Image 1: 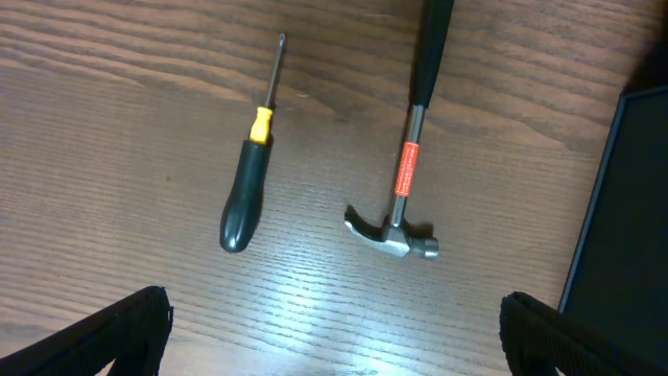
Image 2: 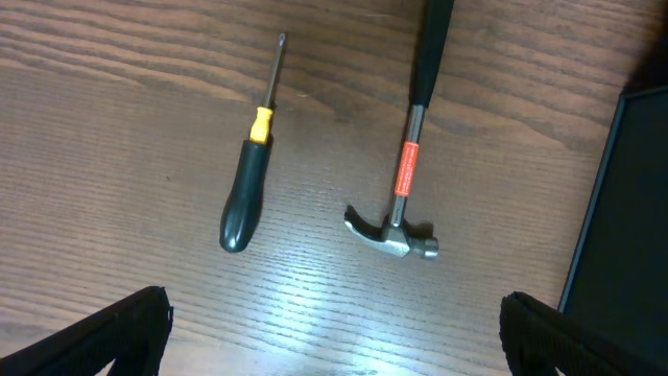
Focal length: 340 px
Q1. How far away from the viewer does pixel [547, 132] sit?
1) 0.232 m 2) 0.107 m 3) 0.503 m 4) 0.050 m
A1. 1) 0.232 m

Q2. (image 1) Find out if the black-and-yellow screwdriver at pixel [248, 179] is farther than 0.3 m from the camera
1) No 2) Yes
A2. 1) No

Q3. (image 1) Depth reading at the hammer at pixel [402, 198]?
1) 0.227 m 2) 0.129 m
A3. 1) 0.227 m

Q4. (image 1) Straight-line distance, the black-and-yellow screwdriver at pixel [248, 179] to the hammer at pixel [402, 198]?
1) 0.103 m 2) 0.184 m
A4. 1) 0.103 m

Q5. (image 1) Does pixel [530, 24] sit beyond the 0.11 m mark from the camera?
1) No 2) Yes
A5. 2) Yes

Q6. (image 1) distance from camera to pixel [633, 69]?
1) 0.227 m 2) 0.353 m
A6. 1) 0.227 m

